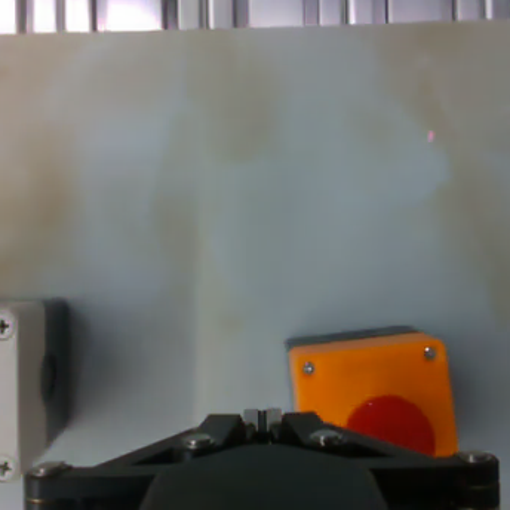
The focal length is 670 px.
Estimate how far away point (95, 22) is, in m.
0.376
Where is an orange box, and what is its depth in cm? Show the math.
Pixel: (372, 392)
Opposite edges: (293, 402), (451, 389)
Apparent size = √((451 − 293)² + (402 − 389)²) = 159 px
Real size ≈ 7.4 cm
Depth = focal length × real size ÷ apparent size = 670 × 7.4 ÷ 159 = 31.2 cm
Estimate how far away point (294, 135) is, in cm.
37.7
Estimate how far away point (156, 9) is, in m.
0.378
